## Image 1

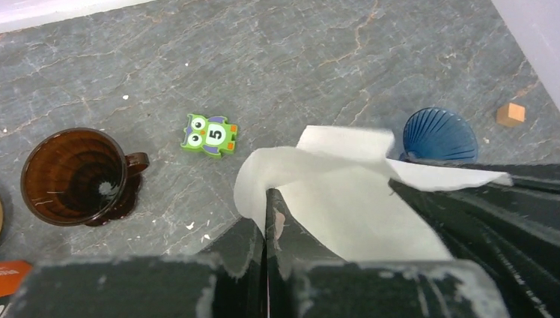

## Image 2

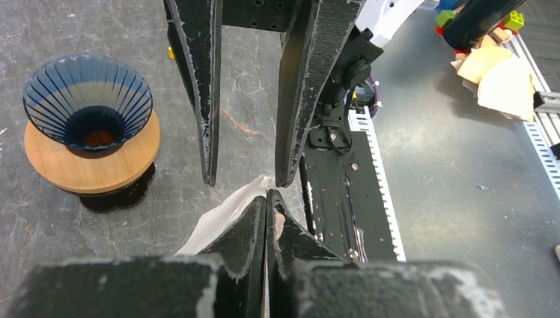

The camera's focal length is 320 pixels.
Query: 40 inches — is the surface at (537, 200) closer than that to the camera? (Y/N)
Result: Y
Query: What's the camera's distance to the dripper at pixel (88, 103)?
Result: 12.3 inches
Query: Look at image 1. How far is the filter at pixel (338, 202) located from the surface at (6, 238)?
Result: 17.2 inches
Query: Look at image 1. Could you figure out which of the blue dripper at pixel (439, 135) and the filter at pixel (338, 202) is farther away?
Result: The blue dripper
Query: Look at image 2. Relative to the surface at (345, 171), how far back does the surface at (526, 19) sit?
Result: 78.9 inches
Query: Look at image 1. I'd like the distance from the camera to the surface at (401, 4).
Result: 21.6 inches
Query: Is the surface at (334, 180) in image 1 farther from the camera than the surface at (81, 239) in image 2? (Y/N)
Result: N
